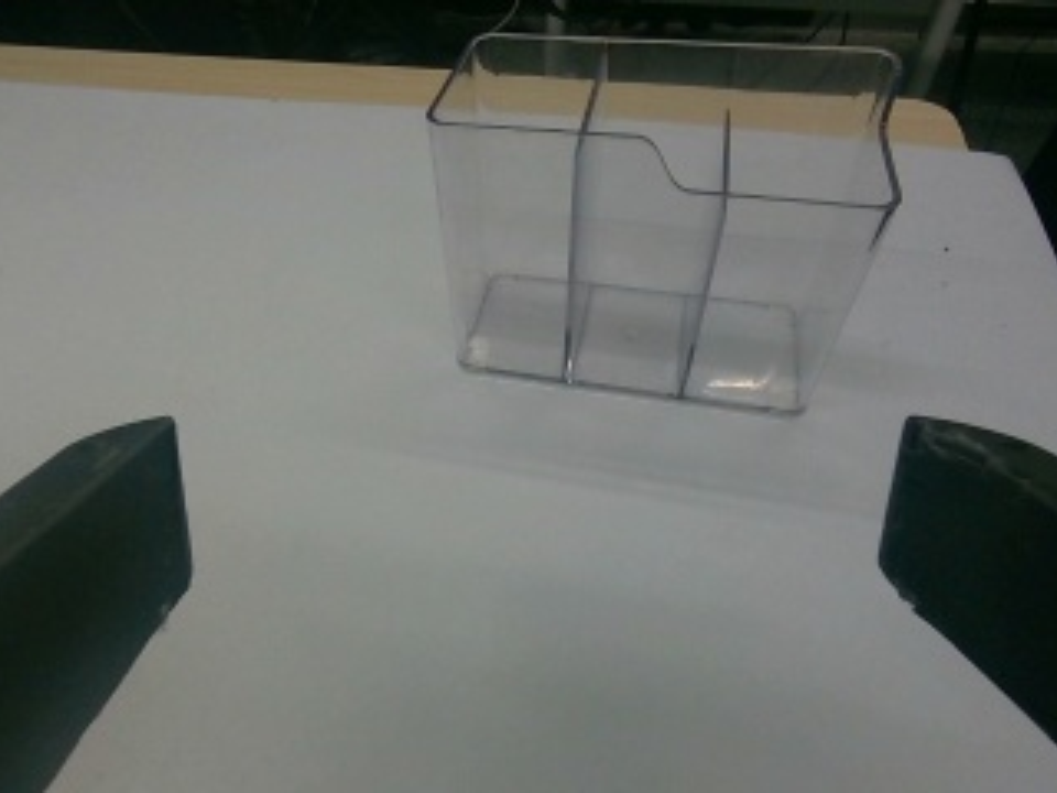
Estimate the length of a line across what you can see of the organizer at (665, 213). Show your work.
Real size ≈ 12.2 cm
Edges: (440, 214), (879, 231)
Apparent size = √((879 - 440)² + (231 - 214)²) = 439 px
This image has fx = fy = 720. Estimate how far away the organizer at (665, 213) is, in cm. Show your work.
Distance from the camera = focal length · real size / apparent size = 720 · 12.2 / 439 = 20.0 cm
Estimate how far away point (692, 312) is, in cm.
22.5
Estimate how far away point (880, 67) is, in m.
0.210
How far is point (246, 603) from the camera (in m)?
0.217
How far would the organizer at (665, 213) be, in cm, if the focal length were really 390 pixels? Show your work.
Distance from the camera = focal length · real size / apparent size = 390 · 12.2 / 439 = 10.8 cm
